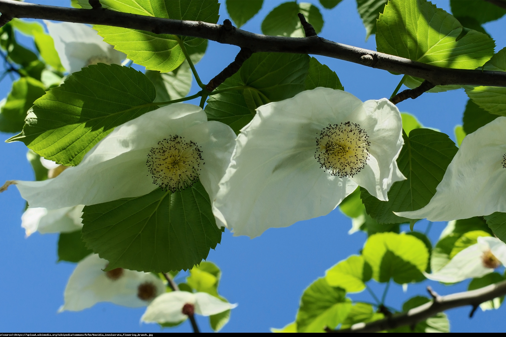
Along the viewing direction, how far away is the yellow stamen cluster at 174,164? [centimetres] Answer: 21.1
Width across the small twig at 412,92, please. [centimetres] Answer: 0.5
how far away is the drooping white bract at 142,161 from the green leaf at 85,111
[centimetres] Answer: 3.3
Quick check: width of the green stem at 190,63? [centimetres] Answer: 0.2
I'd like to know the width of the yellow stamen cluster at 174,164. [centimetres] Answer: 2.6
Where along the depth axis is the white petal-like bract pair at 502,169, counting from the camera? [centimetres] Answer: 22.7
